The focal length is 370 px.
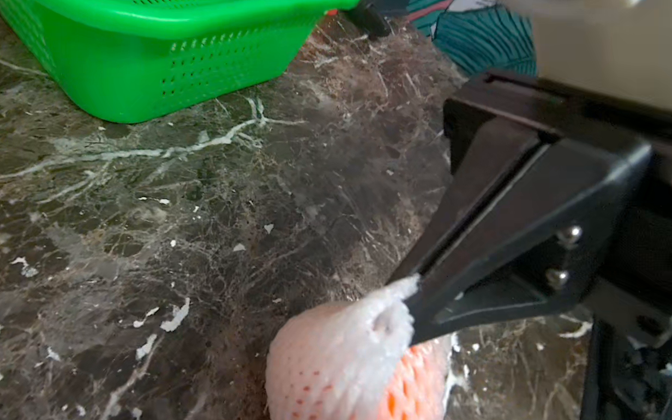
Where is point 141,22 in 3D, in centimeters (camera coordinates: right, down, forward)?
(-8.7, -7.8, 16.1)

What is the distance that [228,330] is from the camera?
0.20 m

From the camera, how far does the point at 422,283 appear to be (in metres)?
0.11

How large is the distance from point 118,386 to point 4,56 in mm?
217

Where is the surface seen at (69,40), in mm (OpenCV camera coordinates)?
(-137, -81, 180)

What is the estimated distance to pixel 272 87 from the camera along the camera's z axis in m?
0.34

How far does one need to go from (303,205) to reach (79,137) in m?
0.15

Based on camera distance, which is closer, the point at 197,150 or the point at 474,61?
the point at 197,150

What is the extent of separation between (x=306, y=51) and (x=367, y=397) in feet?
1.23

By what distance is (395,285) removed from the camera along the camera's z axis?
107 mm

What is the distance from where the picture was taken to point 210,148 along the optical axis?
0.27m

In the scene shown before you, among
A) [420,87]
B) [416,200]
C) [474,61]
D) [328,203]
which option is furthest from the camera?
[474,61]

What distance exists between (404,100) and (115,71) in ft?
1.06

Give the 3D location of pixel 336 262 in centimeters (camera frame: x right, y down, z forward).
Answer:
(-0.1, 3.6, 26.1)

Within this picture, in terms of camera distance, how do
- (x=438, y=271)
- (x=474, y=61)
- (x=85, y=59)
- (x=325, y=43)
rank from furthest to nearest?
(x=474, y=61) > (x=325, y=43) > (x=85, y=59) > (x=438, y=271)

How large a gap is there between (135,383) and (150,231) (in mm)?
82

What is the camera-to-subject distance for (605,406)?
310mm

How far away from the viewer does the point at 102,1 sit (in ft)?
0.50

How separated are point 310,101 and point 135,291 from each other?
23.9cm

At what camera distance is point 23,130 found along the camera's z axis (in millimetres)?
202

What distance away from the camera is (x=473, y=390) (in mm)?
255

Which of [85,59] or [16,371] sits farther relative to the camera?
[85,59]

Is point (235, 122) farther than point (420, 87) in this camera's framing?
No
